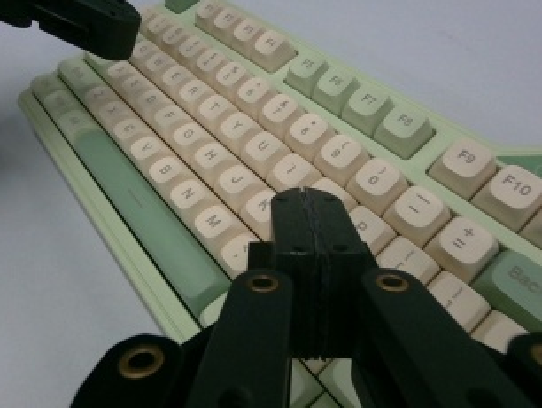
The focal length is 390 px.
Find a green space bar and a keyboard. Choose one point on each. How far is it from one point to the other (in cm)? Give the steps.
Green space bar: at (186, 265), depth ~ 14.5 cm
Keyboard: at (218, 121), depth ~ 18.4 cm
Gap in the image plane ~ 6.2 cm
Depth gap = 18.4 - 14.5 = 3.9 cm
Total distance = sqrt(gap in the image plane**2 + depth gap**2) = sqrt(6.2**2 + 3.9**2) = 7.3 cm
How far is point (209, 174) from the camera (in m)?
0.17
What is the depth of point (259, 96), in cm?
18.2
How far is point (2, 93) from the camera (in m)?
0.28
